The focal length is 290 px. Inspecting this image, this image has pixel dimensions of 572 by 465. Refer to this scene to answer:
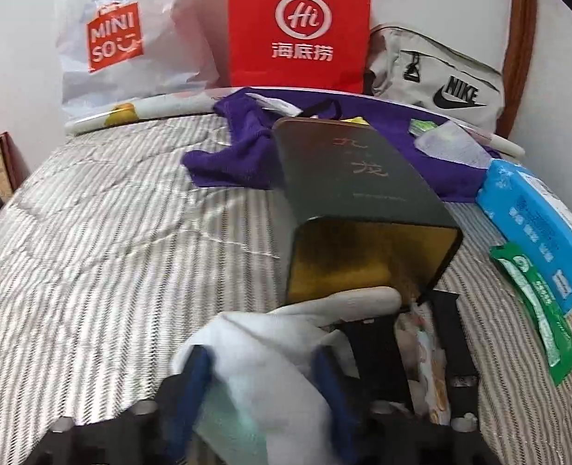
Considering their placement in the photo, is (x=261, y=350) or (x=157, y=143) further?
(x=157, y=143)

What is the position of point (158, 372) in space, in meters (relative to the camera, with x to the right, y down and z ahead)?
(-0.058, 0.062, 0.109)

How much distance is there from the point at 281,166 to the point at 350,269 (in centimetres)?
6.0

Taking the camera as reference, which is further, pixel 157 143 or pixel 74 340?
pixel 157 143

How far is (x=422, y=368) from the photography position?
114 millimetres

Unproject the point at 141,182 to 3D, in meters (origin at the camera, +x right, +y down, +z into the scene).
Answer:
(-0.128, -0.049, 0.232)

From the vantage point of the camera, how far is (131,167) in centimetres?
25.5

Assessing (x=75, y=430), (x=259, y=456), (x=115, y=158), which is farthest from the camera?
(x=115, y=158)

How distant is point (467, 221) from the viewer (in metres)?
0.232

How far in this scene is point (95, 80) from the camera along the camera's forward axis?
30.1cm

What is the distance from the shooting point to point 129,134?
32.2cm

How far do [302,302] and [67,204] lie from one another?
22.8cm

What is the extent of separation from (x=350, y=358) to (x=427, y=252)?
0.194 feet

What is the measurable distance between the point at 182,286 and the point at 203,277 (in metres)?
0.013

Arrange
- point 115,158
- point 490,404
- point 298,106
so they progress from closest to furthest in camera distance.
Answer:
point 490,404 → point 115,158 → point 298,106

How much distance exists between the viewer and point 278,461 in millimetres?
75

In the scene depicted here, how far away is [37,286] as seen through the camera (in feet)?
0.439

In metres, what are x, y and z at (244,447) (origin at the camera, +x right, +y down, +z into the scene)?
(-0.015, 0.080, 0.084)

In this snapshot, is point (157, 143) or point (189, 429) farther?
point (157, 143)

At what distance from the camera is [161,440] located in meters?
0.056

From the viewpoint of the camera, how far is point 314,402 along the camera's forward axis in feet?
0.282

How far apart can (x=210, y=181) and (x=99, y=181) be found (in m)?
0.122

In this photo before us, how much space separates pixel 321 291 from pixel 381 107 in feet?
1.190
